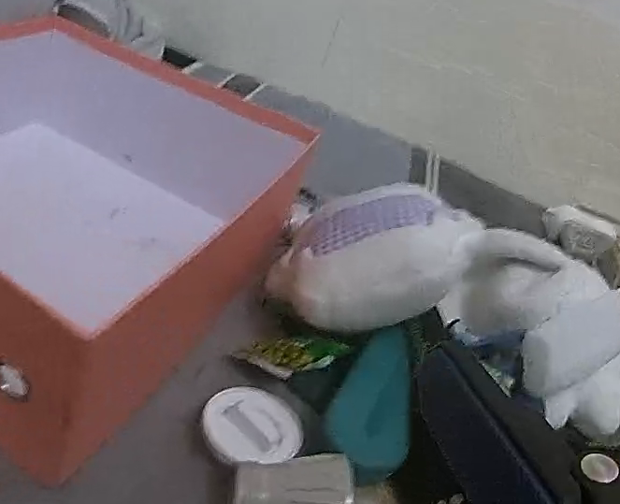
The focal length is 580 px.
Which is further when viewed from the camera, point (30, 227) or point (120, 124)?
point (120, 124)

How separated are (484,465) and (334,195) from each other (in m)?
0.586

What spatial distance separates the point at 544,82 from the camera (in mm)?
851

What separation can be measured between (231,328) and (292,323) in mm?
51

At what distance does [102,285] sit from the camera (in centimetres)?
42.6

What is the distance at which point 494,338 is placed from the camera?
450mm

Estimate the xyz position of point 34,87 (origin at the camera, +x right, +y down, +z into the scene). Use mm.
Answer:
(-288, -172, 540)

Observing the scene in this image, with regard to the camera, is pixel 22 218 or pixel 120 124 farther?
pixel 120 124

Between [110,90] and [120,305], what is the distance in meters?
0.238

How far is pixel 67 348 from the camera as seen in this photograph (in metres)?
0.218

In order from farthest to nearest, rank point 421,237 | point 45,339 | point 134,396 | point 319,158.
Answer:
1. point 319,158
2. point 421,237
3. point 134,396
4. point 45,339

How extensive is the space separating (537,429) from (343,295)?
0.299 m

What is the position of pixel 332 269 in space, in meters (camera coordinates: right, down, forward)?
(0.016, 0.012, 0.396)

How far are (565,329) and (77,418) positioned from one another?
0.356m

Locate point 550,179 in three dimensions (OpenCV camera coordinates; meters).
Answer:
(0.415, -0.109, 0.921)

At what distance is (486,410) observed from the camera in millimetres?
99

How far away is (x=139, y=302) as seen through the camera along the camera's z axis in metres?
0.244

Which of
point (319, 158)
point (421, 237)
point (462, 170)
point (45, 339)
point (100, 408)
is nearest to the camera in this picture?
point (45, 339)

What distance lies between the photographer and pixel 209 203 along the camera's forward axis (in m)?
0.556

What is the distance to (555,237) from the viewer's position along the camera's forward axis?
0.776 m

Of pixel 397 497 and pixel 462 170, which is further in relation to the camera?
pixel 462 170

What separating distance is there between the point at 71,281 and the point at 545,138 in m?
0.776

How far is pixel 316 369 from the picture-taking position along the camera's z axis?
1.400 ft
